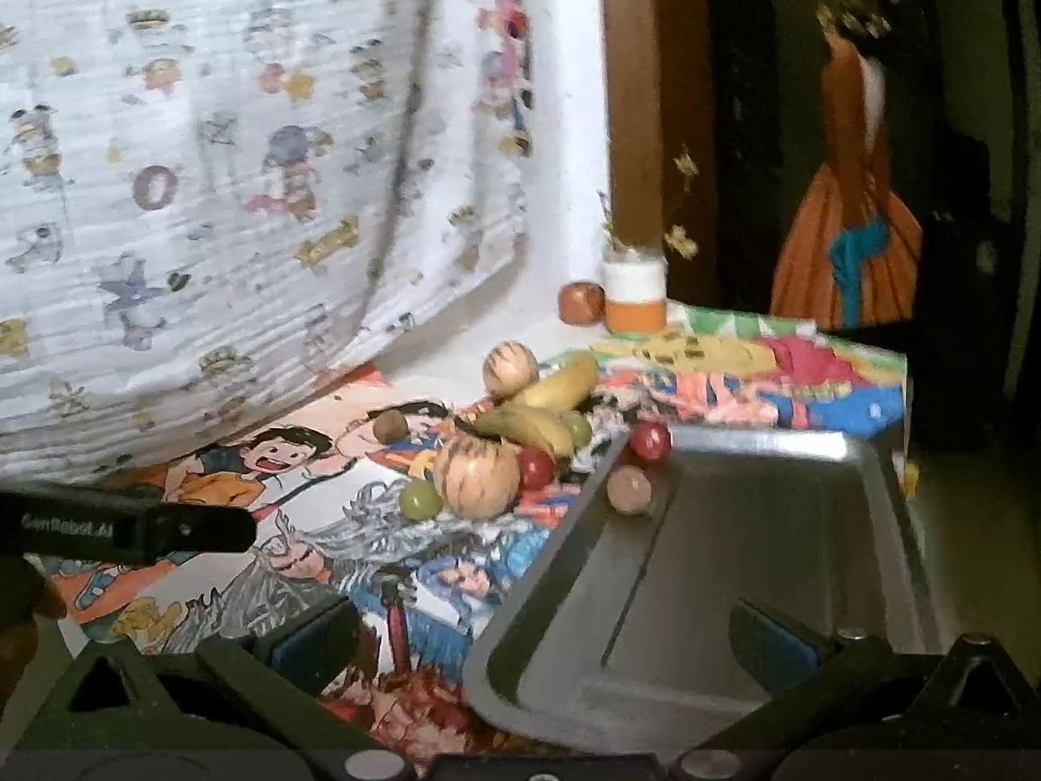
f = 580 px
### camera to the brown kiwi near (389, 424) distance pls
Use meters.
Approximately 0.458 meters.

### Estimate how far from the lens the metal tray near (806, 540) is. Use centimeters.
Approximately 31.2 centimeters.

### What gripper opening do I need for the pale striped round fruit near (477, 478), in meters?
Approximately 0.054 meters.

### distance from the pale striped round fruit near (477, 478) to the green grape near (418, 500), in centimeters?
Approximately 4.6 centimeters.

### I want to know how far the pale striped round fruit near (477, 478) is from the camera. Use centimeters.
Approximately 33.8 centimeters.

